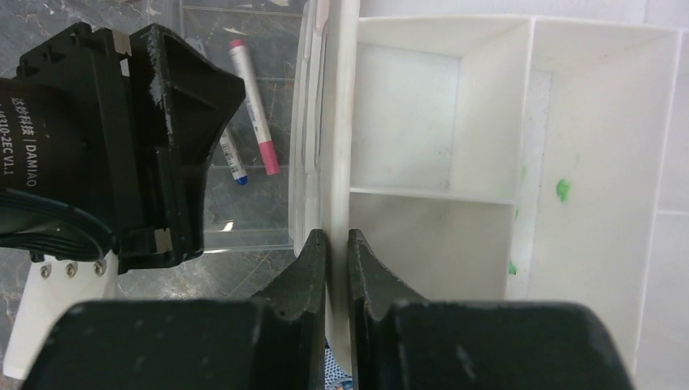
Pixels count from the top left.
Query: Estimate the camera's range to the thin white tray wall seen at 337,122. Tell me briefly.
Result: From the lens, the thin white tray wall seen at 337,122 is about 0.129 meters away.
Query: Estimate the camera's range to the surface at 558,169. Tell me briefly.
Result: From the lens, the surface at 558,169 is about 0.193 meters away.
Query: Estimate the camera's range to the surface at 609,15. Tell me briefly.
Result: From the lens, the surface at 609,15 is about 0.193 meters away.
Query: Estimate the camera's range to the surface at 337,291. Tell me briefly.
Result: From the lens, the surface at 337,291 is about 0.089 meters away.
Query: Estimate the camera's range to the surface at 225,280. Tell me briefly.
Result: From the lens, the surface at 225,280 is about 0.343 meters away.
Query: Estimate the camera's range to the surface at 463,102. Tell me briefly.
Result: From the lens, the surface at 463,102 is about 0.186 meters away.
